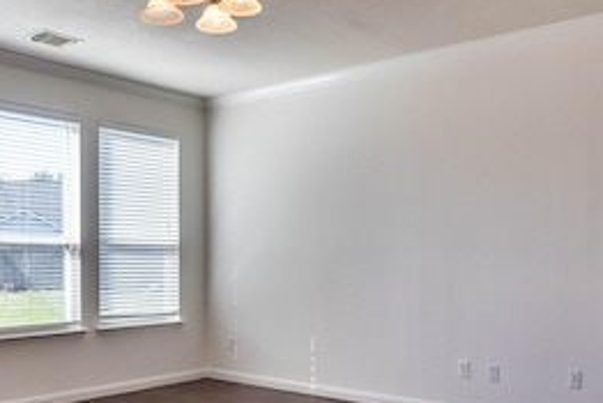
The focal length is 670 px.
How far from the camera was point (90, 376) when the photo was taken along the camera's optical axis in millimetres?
5606

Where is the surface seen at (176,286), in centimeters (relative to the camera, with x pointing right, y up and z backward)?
(-120, -84, -642)

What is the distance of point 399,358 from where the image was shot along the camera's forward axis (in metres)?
5.22

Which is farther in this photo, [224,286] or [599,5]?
[224,286]

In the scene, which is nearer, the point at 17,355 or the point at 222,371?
the point at 17,355

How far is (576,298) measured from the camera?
4371 mm

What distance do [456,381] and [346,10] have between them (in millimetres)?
2726

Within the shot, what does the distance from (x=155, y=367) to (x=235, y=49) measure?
298cm

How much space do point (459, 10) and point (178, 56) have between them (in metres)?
2.17

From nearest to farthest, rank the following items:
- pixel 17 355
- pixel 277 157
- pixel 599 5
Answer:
pixel 599 5, pixel 17 355, pixel 277 157

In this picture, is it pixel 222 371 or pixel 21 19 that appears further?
pixel 222 371

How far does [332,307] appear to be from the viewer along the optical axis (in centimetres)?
567

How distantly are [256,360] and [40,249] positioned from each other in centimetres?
216

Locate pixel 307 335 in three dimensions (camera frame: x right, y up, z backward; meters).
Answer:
(0.05, -1.19, -5.83)

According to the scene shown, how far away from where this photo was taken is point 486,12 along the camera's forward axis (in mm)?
4356

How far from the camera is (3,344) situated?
507 cm

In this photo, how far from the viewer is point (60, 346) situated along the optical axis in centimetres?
543

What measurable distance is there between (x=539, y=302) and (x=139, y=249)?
3.51m

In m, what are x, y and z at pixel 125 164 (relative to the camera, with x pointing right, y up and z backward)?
(-1.58, 0.31, -6.09)

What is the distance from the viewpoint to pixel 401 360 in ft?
17.1

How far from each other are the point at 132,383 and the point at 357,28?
359 cm

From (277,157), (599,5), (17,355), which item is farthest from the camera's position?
(277,157)

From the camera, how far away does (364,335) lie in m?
5.44
